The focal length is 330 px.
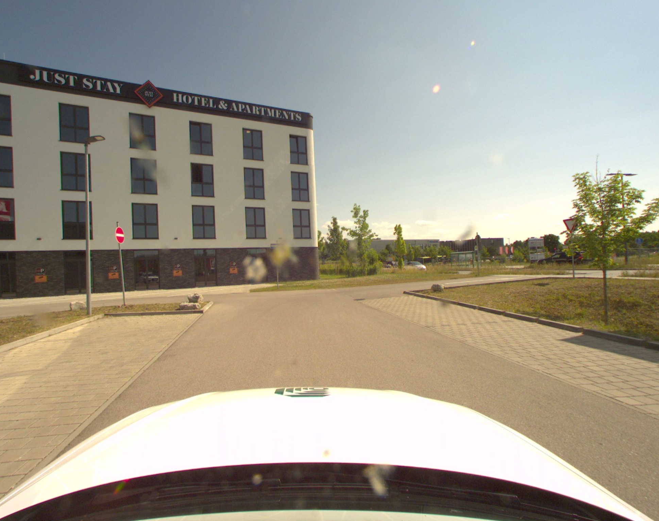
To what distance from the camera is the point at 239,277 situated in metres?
25.4

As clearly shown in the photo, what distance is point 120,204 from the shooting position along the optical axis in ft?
70.1

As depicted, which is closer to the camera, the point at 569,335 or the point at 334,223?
the point at 569,335

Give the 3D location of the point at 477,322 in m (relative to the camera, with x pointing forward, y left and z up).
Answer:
(8.57, -3.58, -1.51)

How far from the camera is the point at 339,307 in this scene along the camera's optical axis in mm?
11880

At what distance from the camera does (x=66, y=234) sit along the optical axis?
19971 mm

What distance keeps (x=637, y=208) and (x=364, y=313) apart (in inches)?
370

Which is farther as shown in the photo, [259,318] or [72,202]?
[72,202]

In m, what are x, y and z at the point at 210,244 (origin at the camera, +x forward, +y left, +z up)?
(24.39, 9.18, 1.20)

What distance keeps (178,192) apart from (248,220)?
5745 mm

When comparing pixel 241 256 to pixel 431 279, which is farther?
pixel 241 256

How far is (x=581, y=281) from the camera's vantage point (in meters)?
15.9

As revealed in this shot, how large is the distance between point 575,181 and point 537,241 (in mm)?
33708

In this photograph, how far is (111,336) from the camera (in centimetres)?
698

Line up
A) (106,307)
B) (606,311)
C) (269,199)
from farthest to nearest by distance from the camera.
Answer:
(269,199), (606,311), (106,307)

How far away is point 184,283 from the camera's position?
918 inches

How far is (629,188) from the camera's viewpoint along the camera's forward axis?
10.4m

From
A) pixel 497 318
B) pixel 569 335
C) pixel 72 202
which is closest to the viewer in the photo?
pixel 569 335

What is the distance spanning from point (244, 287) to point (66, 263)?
11.7 m

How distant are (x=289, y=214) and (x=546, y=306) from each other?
19.2m

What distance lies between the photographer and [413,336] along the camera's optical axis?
7.11 meters

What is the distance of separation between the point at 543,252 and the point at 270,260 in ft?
109

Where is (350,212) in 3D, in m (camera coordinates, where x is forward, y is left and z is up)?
(32.20, -1.82, 4.60)
